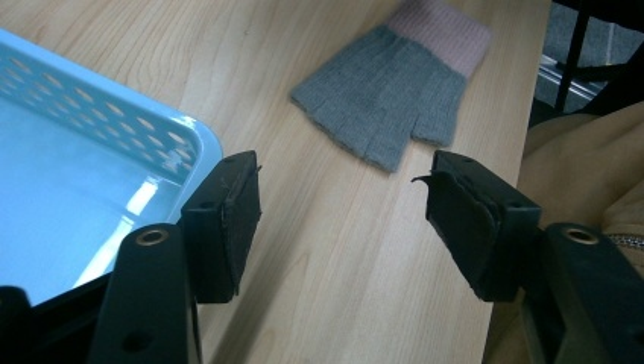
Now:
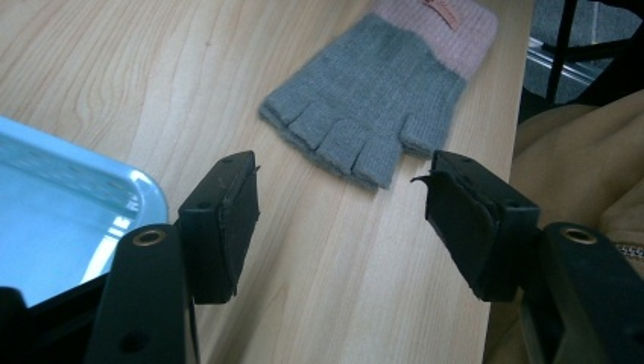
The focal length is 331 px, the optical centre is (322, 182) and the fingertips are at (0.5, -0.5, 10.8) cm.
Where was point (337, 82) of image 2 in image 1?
[353, 80]
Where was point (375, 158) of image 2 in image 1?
[387, 147]
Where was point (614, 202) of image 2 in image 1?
[616, 200]
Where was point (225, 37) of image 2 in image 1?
[262, 28]
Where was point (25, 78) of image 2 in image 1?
[84, 52]
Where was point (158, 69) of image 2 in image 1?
[201, 52]
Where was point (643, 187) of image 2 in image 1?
[643, 186]
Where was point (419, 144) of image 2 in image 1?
[428, 136]
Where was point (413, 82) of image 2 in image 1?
[421, 84]
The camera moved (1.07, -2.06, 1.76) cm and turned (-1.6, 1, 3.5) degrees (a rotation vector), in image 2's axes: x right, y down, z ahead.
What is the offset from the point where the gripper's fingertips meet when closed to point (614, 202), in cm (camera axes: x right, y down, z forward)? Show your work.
Match in image 1: (616, 200)
Lens distortion: small
With the camera's turn undone = (616, 200) rotated by (1.6, -1, -3.5) degrees = (606, 173)
Disparity in y = 173 - 202 = -29 px
Pixels from centre = 173 - 182 = -9 px
Depth = (focal length * move down - pixels from centre * move ahead) / disparity = (331 * (-2.06) - (-9) * 1.76) / (-29) = (-681.86 - (-15.84)) / (-29) = -666.02 / (-29) = 23.0 cm
Right of the camera ~ 20.5 cm
Down from the camera ~ 1.4 cm
Offset = (right, down, depth) - fingertips = (20.5, 1.4, 23.0) - (0.5, -0.5, 10.8) = (20.0, 1.9, 12.2) cm
Between the fingers? no
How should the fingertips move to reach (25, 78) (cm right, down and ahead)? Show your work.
Match in image 1: (84, 52)
Lens distortion: small
With the camera's turn undone = (84, 52) rotated by (1.6, -1, -3.5) degrees = (64, 55)
Disparity in x = 64 - 25 = 39 px
Pixels from centre = 64 - 322 = -258 px
Depth = (focal length * move right - pixels from centre * move ahead) / disparity = (331 * 1.07 - (-258) * 1.76) / 39 = (354.17 - (-454.08)) / 39 = 808.25 / 39 = 20.7 cm
Right of the camera ~ -18.8 cm
Down from the camera ~ -6.6 cm
Offset = (right, down, depth) - fingertips = (-18.8, -6.6, 20.7) - (0.5, -0.5, 10.8) = (-19.3, -6.1, 9.9) cm
Between the fingers? no
